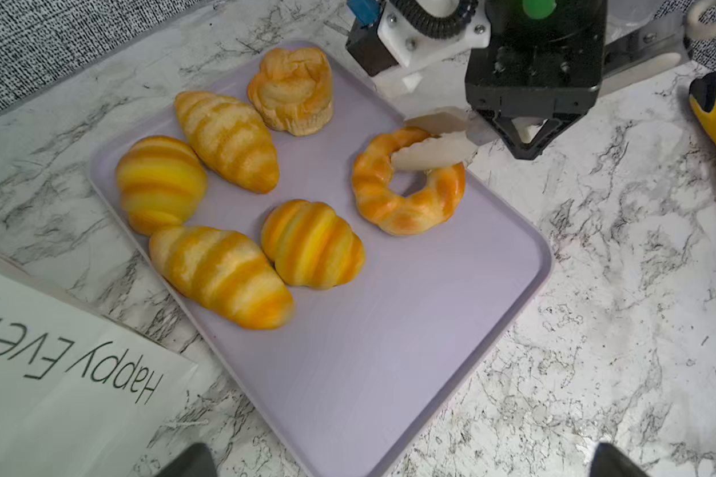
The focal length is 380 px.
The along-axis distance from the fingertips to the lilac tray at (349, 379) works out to 16.4 centimetres.
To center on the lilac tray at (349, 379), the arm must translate left.
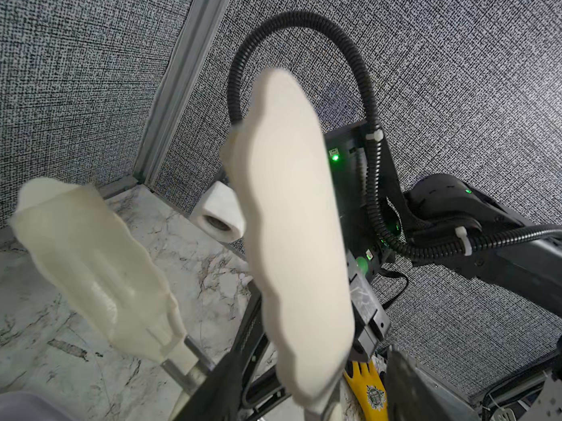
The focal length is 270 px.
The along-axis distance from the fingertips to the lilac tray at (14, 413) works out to 9.2 centimetres.
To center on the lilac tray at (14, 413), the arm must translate left.
